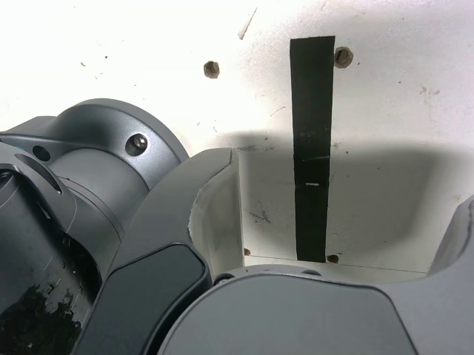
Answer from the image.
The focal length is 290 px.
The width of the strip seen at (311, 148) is 0.020 meters.
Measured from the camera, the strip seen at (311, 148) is 0.161 meters away.
